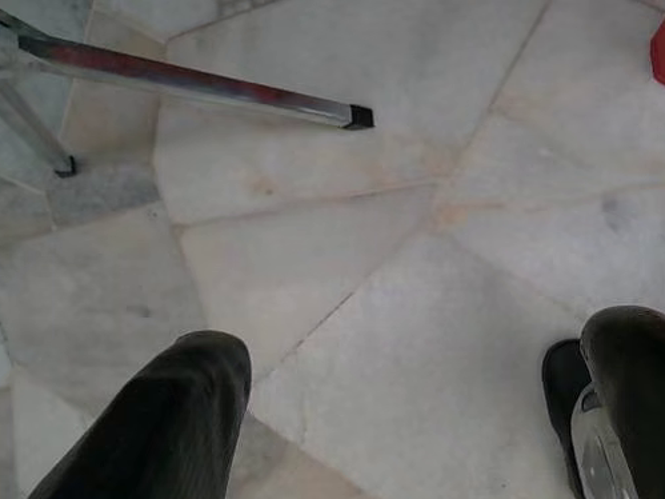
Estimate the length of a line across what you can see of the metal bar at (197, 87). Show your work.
Real span ≈ 34.9 cm
Endpoints: (18, 47), (371, 126)
Apparent span = √((371 - 18)² + (126 - 47)²) = 362 px
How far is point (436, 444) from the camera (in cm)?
64.8
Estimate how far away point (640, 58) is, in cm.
58.8
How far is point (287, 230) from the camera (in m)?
0.663
